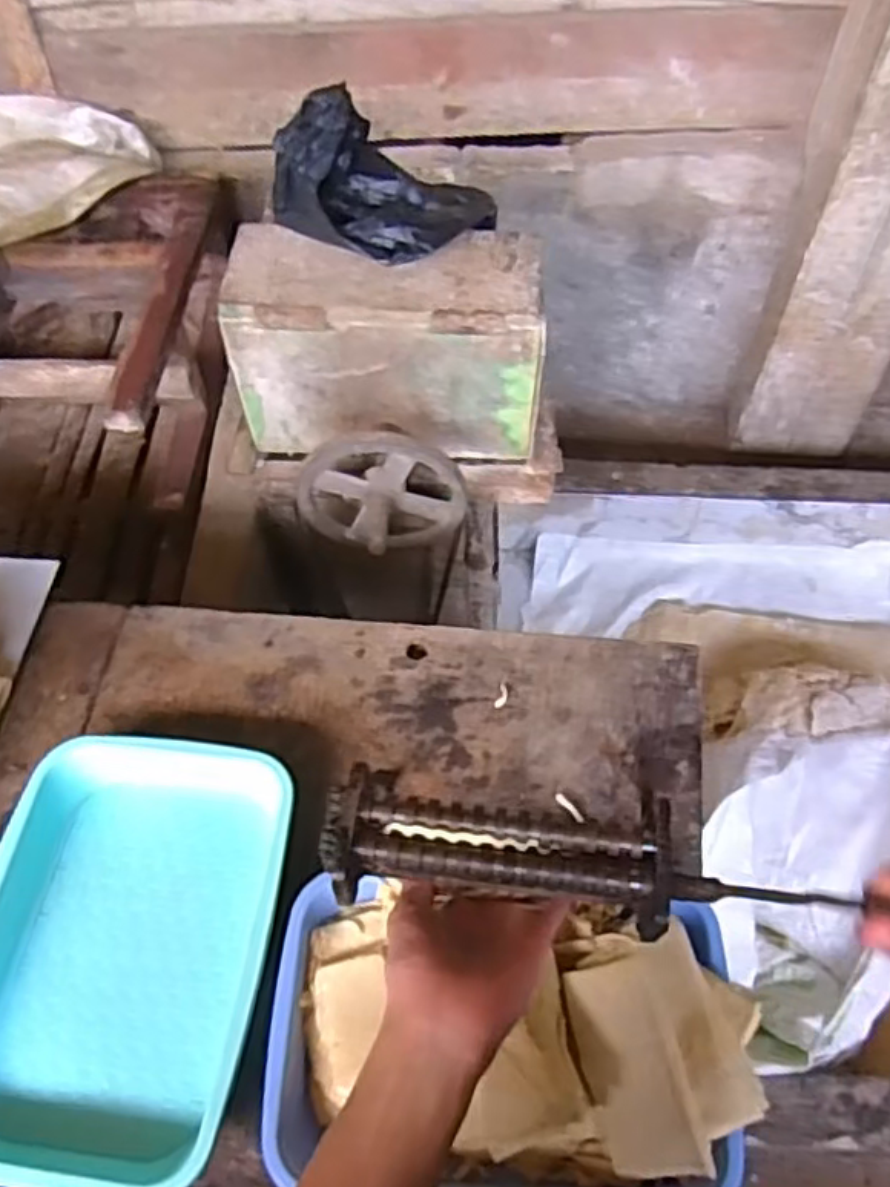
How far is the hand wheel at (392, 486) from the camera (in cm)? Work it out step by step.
Endpoints: (294, 496), (468, 496)
True size ~ 20.5 cm
Apparent size = 468 - 294 = 174 px
Focal length ~ 910 px
Distance from the camera = focal length * true size / apparent size = 910 * 20.5 / 174 = 107.2 cm
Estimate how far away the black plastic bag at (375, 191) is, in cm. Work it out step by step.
Endpoints: (307, 94), (490, 231)
True size ~ 24.8 cm
Apparent size = sqrt((490 - 307)**2 + (231 - 94)**2) = 229 px
Distance from the camera = focal length * true size / apparent size = 910 * 24.8 / 229 = 98.6 cm
